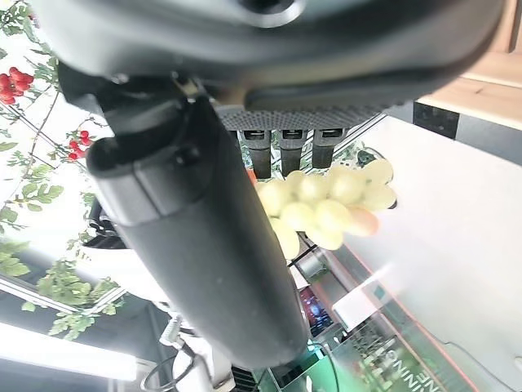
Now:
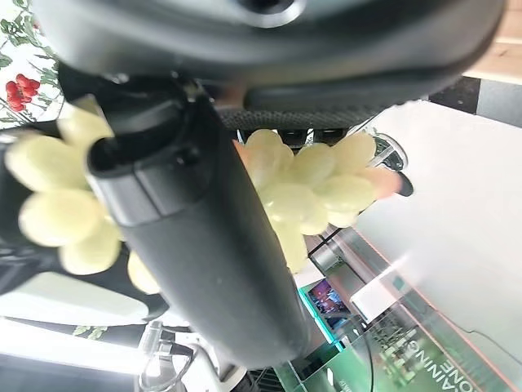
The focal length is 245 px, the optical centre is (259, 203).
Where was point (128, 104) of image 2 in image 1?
on the gripper
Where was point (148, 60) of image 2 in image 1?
on the gripper
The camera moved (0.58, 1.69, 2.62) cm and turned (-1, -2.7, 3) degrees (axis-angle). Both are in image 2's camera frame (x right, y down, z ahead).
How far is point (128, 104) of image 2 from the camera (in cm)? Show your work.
Same point in image 1: it moves with the camera, so can't triangulate
Depth by eye ≈ 5.3 cm
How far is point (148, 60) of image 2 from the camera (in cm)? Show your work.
Same point in image 1: it moves with the camera, so can't triangulate
Depth by eye ≈ 4.9 cm
